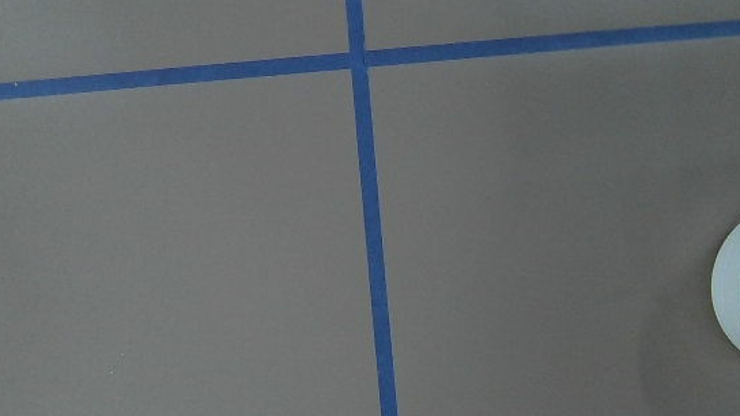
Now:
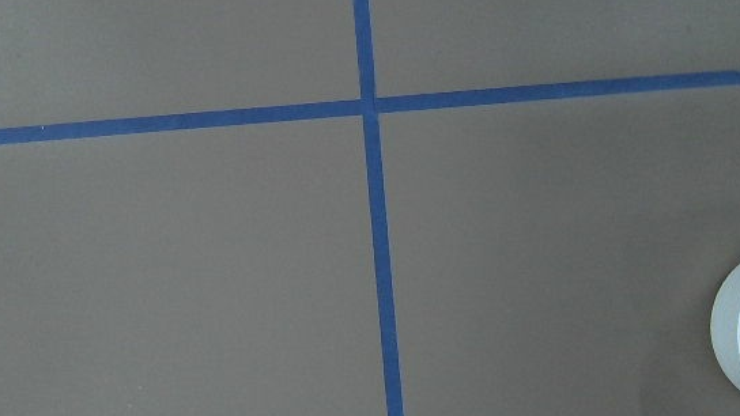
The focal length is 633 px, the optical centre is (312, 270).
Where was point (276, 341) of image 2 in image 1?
[264, 306]
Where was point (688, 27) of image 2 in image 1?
out of view
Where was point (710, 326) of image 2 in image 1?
[711, 286]
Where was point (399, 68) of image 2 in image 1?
[389, 19]
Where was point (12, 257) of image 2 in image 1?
out of view
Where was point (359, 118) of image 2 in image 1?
[348, 73]
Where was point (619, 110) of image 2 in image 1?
[618, 63]
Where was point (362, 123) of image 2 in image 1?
[351, 77]
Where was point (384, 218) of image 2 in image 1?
[374, 176]
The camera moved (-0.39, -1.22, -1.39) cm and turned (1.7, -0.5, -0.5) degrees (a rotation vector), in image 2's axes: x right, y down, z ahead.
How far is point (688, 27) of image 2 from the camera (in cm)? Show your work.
In image 1: out of view, so can't triangulate
Estimated depth: about 39.5 cm
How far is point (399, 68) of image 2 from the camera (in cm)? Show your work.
In image 1: (389, 19)
Lens distortion: small
Without the rotation = (389, 19) rotated by (-1.7, 0.5, 0.5) degrees = (396, 41)
Disparity in y = 41 - 68 = -27 px
Pixels from centre = 41 - 270 = -229 px
Depth = (focal length * move down - pixels from centre * move ahead) / disparity = (633 * (-1.22) - (-229) * (-1.39)) / (-27) = (-772.26 - 318.31) / (-27) = -1090.57 / (-27) = 40.4 cm
